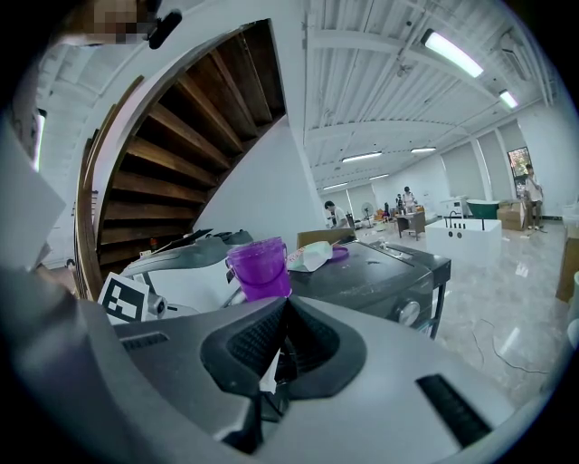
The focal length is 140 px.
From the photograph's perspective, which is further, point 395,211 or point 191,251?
point 395,211

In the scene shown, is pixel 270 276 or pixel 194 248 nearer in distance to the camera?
pixel 270 276

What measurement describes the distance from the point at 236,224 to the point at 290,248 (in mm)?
765

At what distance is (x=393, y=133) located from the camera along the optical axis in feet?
8.043

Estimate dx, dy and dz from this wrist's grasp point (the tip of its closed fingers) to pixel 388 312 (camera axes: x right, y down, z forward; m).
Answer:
(0.226, 0.131, 0.130)

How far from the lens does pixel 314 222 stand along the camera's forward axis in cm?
171.1

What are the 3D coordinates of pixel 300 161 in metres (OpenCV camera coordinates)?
(0.141, -0.869, 1.658)

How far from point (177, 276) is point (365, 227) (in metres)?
5.402

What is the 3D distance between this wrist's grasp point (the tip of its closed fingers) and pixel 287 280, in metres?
0.289

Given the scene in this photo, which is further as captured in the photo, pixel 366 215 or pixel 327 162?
pixel 366 215

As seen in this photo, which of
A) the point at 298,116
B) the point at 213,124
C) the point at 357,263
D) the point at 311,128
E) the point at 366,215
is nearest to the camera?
the point at 357,263

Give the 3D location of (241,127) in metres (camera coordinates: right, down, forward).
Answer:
(-0.561, -1.169, 1.311)

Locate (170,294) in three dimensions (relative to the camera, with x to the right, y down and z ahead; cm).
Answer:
(-49.3, 26.8, 42.6)

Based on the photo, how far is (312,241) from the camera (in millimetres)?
1208

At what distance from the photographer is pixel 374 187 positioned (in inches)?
157.75

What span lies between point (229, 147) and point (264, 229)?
3.586ft

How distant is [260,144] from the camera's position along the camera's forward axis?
5.308 ft

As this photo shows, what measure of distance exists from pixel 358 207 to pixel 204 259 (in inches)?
181.87

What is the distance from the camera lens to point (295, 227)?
1.705 meters

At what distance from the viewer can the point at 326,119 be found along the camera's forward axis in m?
1.946

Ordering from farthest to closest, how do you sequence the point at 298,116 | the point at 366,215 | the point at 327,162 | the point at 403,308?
the point at 366,215 > the point at 327,162 > the point at 298,116 > the point at 403,308

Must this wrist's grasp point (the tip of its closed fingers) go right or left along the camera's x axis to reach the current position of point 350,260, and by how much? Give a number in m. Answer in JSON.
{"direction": "right", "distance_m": 0.244}

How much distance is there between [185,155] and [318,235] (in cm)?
150.0

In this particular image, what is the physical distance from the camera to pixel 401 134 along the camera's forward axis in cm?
246.8

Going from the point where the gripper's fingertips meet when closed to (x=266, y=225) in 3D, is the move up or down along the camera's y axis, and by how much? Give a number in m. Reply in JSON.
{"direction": "up", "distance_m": 0.101}

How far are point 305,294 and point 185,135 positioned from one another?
1374mm

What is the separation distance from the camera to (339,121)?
2.055m
